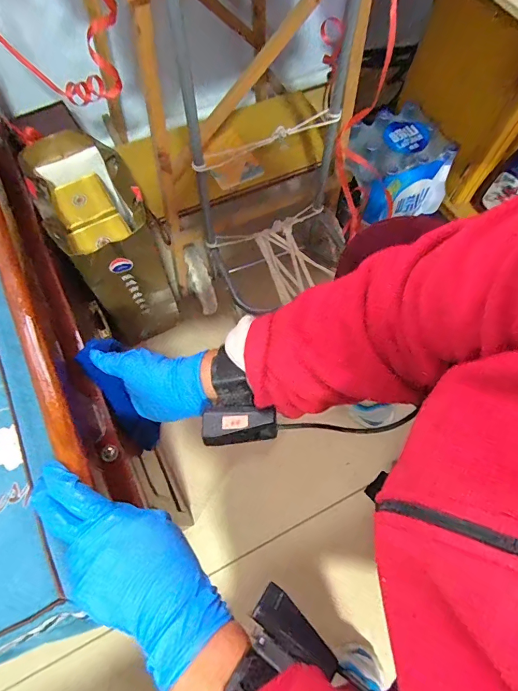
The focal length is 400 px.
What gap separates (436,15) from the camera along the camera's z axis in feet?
2.636

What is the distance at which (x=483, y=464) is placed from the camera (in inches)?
7.87

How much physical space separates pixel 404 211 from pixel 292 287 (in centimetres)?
30.4

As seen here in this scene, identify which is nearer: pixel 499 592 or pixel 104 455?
pixel 499 592

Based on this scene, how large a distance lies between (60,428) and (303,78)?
1052 mm

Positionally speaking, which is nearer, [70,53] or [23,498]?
[23,498]

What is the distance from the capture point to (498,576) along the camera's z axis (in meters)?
0.169

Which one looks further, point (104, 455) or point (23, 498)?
point (104, 455)

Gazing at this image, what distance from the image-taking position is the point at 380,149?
77.5 centimetres

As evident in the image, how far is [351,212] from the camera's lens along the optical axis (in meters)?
0.826

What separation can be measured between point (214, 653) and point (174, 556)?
2.74 inches

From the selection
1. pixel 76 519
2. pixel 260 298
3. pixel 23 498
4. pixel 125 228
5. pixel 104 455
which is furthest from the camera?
pixel 260 298

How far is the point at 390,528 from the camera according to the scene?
242 millimetres

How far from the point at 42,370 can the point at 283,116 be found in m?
0.714

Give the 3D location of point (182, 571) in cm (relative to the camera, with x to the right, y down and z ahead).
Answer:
(-5.8, 17.0, 29.9)

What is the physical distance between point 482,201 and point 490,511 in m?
0.836

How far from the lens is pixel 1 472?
36.5 cm

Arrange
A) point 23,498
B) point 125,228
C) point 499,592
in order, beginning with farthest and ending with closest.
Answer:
point 125,228 → point 23,498 → point 499,592

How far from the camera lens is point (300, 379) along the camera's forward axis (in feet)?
1.137

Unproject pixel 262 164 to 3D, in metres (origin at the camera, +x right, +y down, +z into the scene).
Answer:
(0.007, -0.353, 0.775)

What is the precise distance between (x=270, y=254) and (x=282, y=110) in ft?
1.080

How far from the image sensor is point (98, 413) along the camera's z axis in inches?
18.38

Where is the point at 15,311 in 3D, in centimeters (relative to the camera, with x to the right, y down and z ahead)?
(-25.4, -3.5, 41.5)
